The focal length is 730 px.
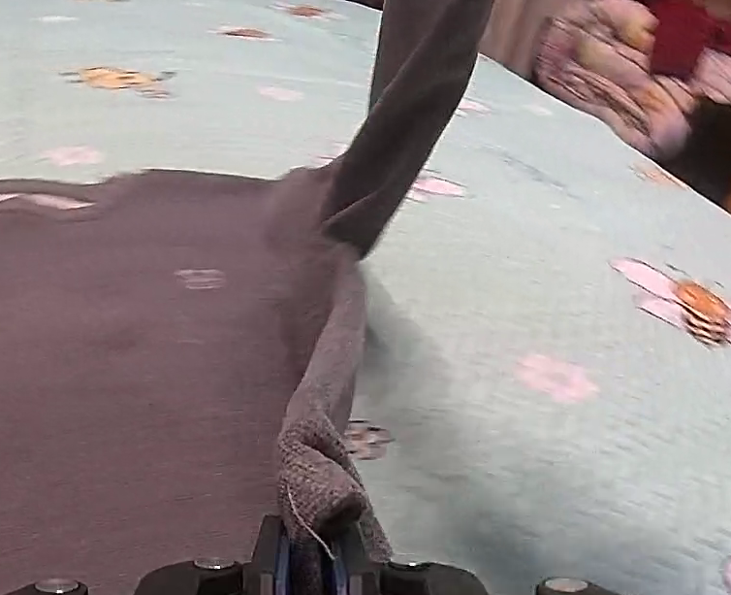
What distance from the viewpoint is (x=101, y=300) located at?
0.403 metres

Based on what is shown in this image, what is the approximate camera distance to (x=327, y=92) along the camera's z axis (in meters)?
0.949

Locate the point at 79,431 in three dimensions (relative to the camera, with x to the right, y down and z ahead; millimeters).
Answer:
(-131, 60, 309)

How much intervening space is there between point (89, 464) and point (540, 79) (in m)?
1.849

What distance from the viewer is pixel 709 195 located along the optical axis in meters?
1.575

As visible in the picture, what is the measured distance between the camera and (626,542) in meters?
0.350

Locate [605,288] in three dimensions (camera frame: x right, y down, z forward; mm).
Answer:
(214, -11, 625)

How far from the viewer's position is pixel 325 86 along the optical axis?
3.192ft

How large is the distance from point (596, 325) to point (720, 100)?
1220mm

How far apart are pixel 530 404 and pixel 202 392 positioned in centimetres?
20.2

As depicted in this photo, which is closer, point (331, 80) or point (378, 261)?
point (378, 261)

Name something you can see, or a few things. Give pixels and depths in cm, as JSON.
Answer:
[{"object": "pale green quilt", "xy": [564, 242], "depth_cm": 69.1}]

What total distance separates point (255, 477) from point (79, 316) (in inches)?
5.82

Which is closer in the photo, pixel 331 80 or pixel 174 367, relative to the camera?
pixel 174 367

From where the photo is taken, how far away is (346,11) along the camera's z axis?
63.43 inches

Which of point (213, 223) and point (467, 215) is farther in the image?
point (467, 215)

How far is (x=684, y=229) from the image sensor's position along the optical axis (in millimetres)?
849

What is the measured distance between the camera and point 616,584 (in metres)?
0.321
